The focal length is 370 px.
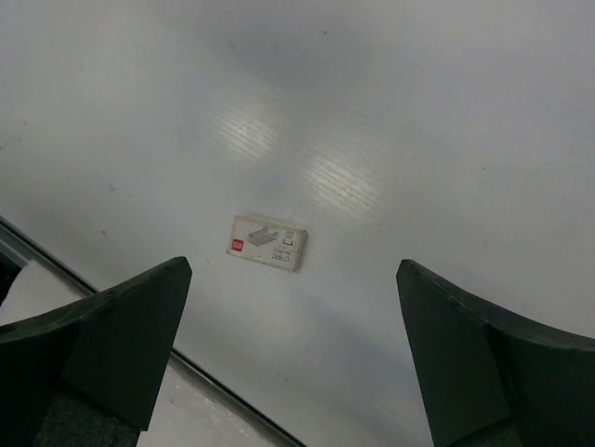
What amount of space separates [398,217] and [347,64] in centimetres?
12.3

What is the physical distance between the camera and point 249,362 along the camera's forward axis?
0.283 metres

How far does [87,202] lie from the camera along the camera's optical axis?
0.324 m

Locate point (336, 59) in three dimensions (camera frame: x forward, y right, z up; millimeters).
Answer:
(280, 23, 124)

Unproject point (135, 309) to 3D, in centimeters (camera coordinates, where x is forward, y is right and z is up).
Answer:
(10.5, -4.9, -2.6)

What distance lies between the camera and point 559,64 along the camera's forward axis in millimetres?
245

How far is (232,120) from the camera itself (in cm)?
29.6

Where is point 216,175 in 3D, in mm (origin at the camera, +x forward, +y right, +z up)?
(297, -73, 37)

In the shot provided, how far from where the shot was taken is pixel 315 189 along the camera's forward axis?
27.8cm

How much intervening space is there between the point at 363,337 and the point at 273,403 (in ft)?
0.286

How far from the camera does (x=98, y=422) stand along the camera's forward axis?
87 mm

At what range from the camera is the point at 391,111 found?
26.8 centimetres

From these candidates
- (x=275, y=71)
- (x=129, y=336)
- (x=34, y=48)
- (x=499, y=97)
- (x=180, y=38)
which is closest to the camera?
(x=129, y=336)

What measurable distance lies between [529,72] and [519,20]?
3.8cm

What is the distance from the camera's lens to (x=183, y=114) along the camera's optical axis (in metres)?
0.307

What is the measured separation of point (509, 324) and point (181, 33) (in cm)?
33.2

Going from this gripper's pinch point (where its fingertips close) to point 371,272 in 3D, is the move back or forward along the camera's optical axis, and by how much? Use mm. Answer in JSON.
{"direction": "forward", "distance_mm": 116}

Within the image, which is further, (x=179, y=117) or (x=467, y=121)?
(x=179, y=117)

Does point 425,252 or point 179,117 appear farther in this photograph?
point 179,117

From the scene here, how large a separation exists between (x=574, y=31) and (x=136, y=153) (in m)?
0.343

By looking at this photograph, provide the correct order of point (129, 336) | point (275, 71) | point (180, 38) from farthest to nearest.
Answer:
point (180, 38), point (275, 71), point (129, 336)

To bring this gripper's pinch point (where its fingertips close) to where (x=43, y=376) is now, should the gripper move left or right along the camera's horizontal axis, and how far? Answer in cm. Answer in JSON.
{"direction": "left", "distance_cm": 4.4}

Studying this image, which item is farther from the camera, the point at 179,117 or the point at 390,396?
the point at 179,117

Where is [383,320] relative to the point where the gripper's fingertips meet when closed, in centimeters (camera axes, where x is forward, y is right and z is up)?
(11.3, 6.2, -5.3)

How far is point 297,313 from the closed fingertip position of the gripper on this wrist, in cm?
13.7

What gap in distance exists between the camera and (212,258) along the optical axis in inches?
11.58

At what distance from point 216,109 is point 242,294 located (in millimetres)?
152
